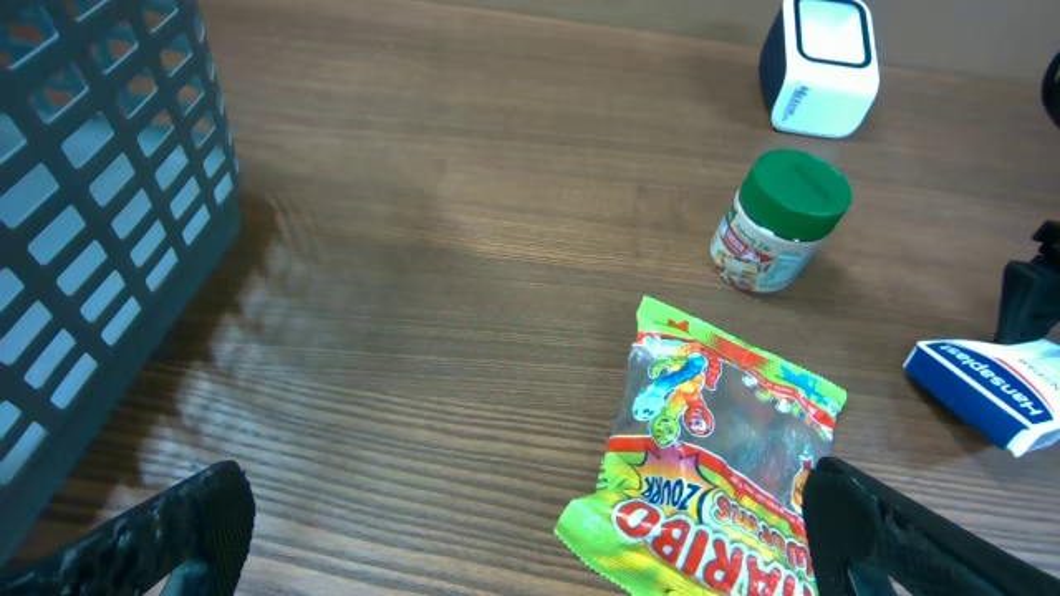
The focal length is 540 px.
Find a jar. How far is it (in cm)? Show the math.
Location: (792, 199)
Edges: (735, 285), (818, 159)
Apparent size = √((818 - 735)² + (285 - 159)²) = 151 px
Actual size ≈ 10.0 cm
Depth = focal length · actual size / apparent size = 540 · 10.0 / 151 = 35.8 cm
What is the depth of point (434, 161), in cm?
45.1
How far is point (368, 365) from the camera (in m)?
0.332
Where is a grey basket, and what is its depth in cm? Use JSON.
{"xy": [120, 164], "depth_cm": 25.4}
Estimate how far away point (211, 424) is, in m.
0.300
